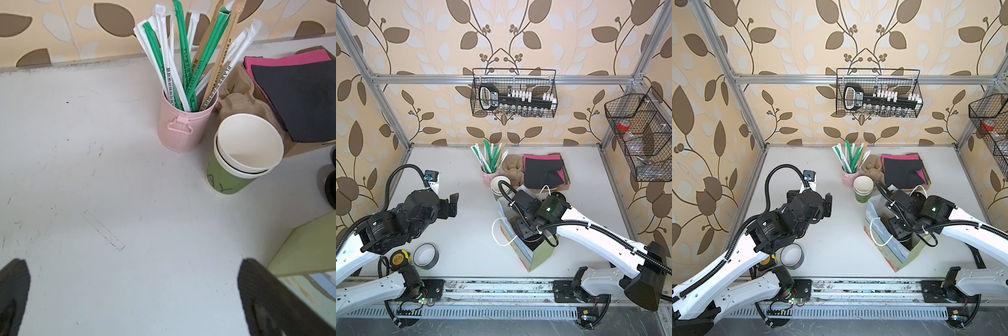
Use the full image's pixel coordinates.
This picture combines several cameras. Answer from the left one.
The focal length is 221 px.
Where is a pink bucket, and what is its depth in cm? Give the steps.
Location: (185, 130)
Opposite edges: (158, 118), (204, 131)
Size in pixels = sqrt((204 - 158)**2 + (131 - 118)**2) = 48 px
Real size ~ 8.5 cm
Depth = focal length * real size / size in pixels = 221 * 8.5 / 48 = 39.1 cm
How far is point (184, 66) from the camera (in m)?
0.377
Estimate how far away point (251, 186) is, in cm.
40.8
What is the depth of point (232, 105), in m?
0.427
